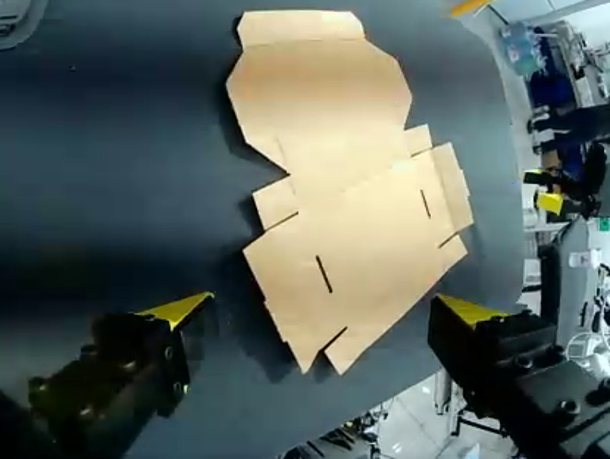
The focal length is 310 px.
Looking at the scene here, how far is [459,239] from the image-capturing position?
455 mm

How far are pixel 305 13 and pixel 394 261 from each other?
321mm

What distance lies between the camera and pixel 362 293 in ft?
1.127

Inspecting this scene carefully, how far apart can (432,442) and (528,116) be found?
3.599m

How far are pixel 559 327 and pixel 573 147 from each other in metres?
3.325

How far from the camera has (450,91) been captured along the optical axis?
18.37 inches

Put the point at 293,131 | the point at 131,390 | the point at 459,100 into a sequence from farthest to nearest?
the point at 459,100 → the point at 293,131 → the point at 131,390

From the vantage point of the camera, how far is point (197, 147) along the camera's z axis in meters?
0.248

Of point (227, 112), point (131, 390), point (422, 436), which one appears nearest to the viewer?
point (131, 390)

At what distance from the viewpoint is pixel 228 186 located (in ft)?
0.868

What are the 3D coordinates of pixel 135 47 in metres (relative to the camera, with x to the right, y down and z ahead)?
(-0.154, -0.154, 0.211)

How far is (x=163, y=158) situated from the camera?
23.3 centimetres

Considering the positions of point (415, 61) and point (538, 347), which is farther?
point (415, 61)

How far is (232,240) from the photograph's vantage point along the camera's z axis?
267mm

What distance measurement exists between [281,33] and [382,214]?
0.239m

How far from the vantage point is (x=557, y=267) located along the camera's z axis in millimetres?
990

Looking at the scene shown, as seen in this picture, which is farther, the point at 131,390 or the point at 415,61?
the point at 415,61

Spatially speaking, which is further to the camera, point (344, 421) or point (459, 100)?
point (459, 100)

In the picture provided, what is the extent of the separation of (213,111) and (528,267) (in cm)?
150.4

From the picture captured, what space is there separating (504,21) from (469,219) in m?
4.347

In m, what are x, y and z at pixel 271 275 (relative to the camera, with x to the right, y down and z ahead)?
(-0.031, 0.043, 0.284)

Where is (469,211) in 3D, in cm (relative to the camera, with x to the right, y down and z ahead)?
(28.1, -2.5, 47.8)

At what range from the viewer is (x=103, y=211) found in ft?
0.680
